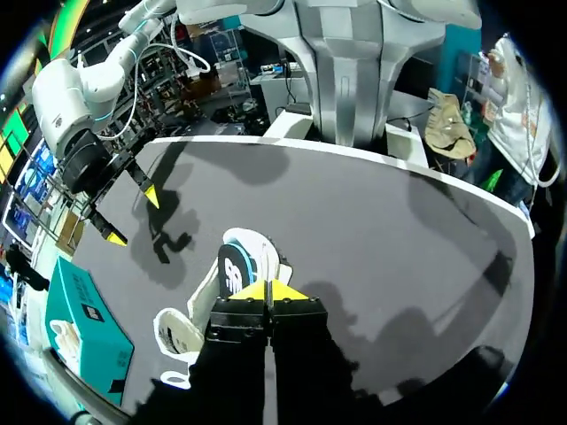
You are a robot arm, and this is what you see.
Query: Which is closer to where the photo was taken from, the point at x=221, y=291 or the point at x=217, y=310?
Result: the point at x=217, y=310
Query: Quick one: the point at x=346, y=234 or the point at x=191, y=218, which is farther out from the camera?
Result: the point at x=191, y=218
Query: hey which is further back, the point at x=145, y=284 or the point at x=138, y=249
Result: the point at x=138, y=249
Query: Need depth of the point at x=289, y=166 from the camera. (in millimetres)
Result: about 426mm
